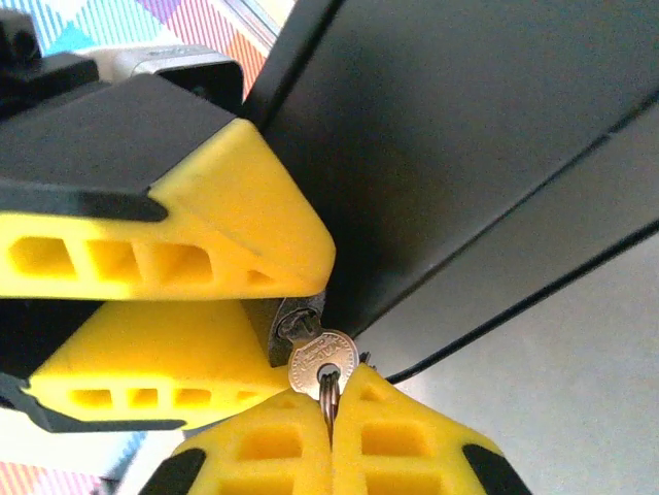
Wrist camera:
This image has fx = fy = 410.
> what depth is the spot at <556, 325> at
roughly 25.4 cm
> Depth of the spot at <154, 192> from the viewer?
roughly 6.3 cm
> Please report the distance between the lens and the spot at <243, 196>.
roughly 7.6 cm
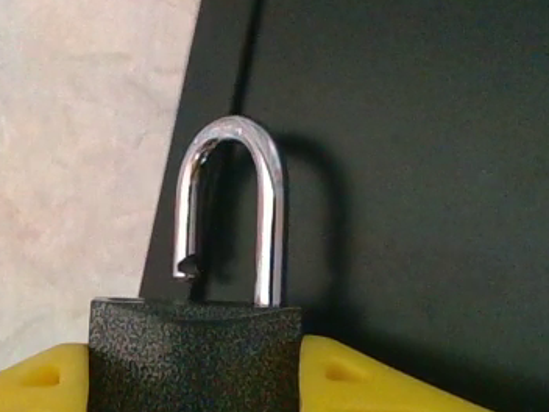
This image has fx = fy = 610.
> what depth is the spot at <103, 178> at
roughly 41.1 cm
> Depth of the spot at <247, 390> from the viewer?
roughly 8.4 cm
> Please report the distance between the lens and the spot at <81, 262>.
roughly 41.5 cm
